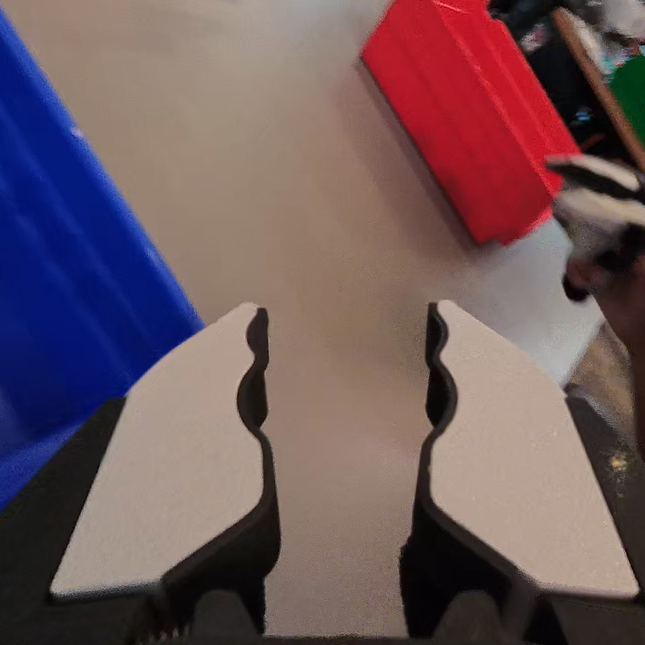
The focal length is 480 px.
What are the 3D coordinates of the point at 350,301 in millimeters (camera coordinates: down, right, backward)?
(-15, 24, -387)

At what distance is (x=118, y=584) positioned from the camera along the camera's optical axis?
62 mm

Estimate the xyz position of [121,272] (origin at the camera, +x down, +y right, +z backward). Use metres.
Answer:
(-0.017, -0.073, -0.185)

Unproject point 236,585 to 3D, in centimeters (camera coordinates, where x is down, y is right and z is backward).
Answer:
(3.9, -1.2, -7.1)

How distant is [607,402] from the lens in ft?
7.613

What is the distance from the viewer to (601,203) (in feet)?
1.241

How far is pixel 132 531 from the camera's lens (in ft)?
0.224

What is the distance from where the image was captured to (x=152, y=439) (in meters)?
0.083

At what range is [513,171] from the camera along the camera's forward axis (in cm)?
50.3

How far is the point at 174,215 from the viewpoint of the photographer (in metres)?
0.317

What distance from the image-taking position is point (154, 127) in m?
0.337

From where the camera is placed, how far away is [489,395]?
0.090 meters
